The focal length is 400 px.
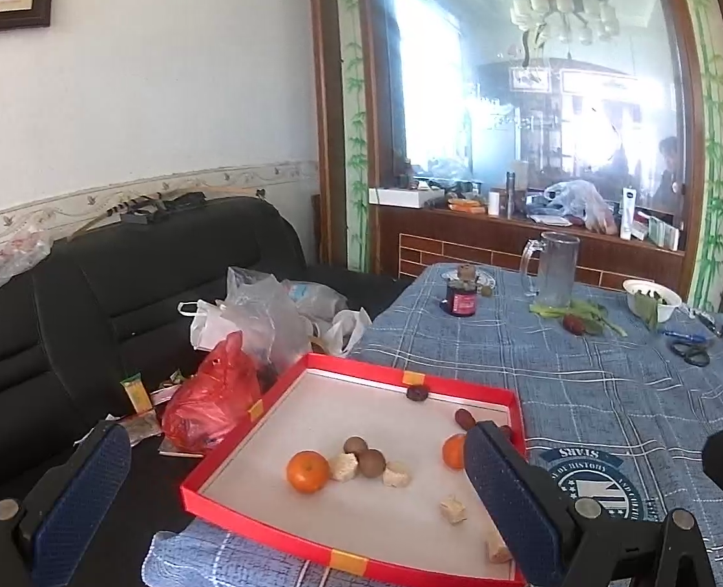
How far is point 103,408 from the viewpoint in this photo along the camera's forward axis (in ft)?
2.70

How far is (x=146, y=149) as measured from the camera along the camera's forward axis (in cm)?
117.8

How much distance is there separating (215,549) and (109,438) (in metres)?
0.23

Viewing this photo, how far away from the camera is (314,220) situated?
6.490 feet

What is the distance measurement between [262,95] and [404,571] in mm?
1794

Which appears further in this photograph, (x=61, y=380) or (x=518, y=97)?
(x=518, y=97)

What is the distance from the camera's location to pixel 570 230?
1.16 m

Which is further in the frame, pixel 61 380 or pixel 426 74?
pixel 426 74

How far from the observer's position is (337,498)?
11.65 inches

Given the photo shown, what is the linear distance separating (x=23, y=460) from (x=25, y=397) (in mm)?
156

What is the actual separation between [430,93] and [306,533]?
1675mm

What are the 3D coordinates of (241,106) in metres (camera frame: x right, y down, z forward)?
(-0.477, -0.796, 1.499)

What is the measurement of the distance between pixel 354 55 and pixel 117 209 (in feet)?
3.80

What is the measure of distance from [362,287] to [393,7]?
1.26 m

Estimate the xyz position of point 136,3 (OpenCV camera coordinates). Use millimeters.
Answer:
(-730, -1042, 953)

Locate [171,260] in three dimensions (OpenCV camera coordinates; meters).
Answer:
(-0.564, -0.103, 1.096)

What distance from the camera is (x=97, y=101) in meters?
0.97

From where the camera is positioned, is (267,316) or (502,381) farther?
(267,316)

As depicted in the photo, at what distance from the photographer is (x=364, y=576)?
0.732 feet

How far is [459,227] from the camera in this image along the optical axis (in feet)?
4.51

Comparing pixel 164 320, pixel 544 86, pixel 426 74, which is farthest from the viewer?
pixel 426 74

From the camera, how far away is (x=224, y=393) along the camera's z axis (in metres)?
0.74

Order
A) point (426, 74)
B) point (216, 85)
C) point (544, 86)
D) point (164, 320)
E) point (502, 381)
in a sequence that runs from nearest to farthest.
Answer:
point (502, 381)
point (164, 320)
point (544, 86)
point (216, 85)
point (426, 74)
